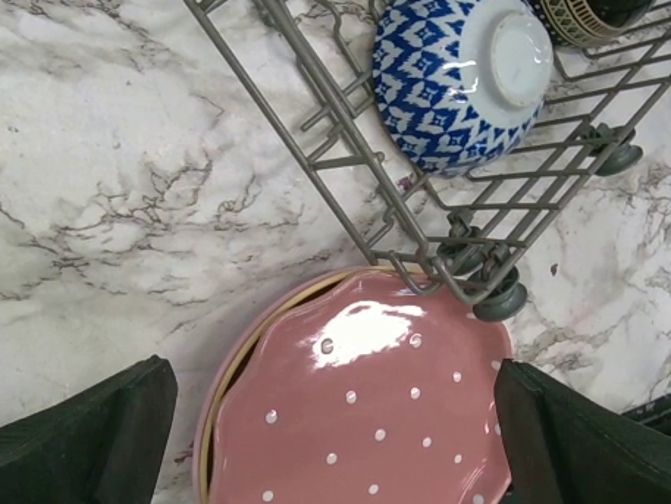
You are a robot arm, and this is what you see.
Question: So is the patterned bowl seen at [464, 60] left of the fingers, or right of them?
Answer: Right

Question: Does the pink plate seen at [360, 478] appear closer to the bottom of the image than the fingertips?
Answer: Yes

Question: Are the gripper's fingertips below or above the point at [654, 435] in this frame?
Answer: Above

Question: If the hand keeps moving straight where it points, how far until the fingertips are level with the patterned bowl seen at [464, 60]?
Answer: 0.20 meters

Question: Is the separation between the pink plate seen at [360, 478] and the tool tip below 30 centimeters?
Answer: Yes

